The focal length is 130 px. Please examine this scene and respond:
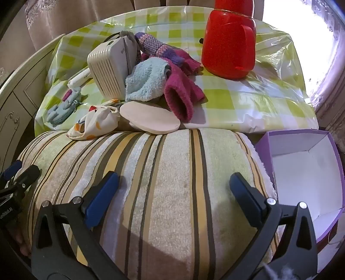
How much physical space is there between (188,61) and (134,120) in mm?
211

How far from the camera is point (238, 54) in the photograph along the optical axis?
8.71 inches

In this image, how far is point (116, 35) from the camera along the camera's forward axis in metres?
0.195

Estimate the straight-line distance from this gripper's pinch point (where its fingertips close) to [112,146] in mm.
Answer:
75

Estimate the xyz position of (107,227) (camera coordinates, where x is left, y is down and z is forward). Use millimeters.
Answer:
(47, 66, 68)

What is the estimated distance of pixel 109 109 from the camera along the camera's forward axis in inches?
7.02

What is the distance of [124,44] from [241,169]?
272 mm

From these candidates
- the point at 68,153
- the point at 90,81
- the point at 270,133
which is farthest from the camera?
the point at 90,81

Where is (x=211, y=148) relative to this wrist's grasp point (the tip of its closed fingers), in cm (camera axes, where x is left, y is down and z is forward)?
(-3.8, -2.2, 0.5)

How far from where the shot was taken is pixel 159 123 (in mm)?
182

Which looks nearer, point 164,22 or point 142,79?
point 142,79

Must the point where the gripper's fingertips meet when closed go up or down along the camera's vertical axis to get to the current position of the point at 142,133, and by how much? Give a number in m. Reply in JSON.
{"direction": "up", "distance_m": 0.038}

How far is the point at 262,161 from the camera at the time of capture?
0.175 metres

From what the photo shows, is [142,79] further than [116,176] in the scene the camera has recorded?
Yes

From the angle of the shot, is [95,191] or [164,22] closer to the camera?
[95,191]

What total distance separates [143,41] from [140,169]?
0.253 metres

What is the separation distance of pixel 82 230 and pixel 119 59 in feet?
0.772

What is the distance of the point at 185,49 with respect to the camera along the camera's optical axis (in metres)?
0.396

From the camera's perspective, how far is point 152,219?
0.079m

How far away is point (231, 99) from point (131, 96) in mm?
190

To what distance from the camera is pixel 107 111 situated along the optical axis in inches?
6.75

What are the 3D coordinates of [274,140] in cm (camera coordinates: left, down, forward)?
(-18.3, 1.0, 19.2)

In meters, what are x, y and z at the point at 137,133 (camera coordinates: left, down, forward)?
(0.047, -0.001, 0.170)

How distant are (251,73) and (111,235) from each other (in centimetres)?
43.2

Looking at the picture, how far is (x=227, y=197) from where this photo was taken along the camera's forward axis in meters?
0.091

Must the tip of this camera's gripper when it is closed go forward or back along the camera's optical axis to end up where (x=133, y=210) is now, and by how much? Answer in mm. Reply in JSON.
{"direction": "back", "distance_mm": 45}

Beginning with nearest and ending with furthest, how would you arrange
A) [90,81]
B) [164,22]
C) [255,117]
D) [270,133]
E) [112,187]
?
[112,187] < [270,133] < [255,117] < [90,81] < [164,22]
